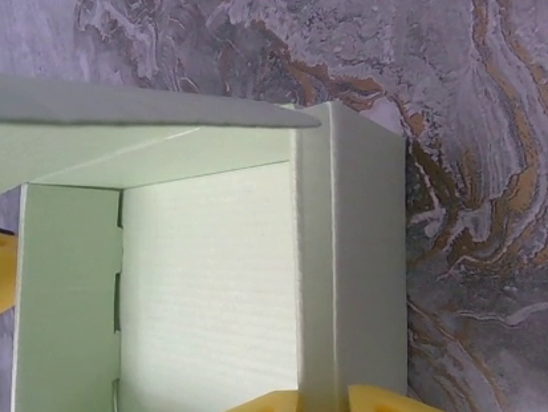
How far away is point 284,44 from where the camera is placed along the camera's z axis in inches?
6.45

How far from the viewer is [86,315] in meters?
0.220

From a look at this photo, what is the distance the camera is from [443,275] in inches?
4.65

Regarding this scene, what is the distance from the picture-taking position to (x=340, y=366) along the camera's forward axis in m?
0.096

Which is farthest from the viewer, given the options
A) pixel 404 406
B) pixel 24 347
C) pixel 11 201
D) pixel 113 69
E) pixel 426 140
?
pixel 11 201

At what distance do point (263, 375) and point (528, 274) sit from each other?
0.087 metres

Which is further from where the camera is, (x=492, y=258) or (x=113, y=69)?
(x=113, y=69)

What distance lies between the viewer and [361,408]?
0.080m

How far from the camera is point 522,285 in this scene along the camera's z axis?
104mm

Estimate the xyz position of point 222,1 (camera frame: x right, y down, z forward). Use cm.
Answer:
(-1.8, -7.4, 19.0)

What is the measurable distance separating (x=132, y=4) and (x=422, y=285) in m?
0.192

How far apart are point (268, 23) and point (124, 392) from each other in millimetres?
161

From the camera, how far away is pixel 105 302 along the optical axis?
22.4 centimetres

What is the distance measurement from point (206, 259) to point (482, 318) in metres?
0.099

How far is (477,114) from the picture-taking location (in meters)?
0.114

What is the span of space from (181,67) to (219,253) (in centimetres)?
8.0

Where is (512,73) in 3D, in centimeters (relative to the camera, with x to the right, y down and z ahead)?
(5.1, -2.8, 10.8)

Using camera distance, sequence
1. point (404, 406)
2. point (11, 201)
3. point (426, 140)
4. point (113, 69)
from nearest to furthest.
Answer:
point (404, 406) < point (426, 140) < point (113, 69) < point (11, 201)

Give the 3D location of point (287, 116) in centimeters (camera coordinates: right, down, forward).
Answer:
(0.3, -1.6, 9.6)

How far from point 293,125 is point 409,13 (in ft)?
0.184

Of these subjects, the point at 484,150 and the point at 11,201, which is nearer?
the point at 484,150

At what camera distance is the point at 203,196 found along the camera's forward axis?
18.2 cm
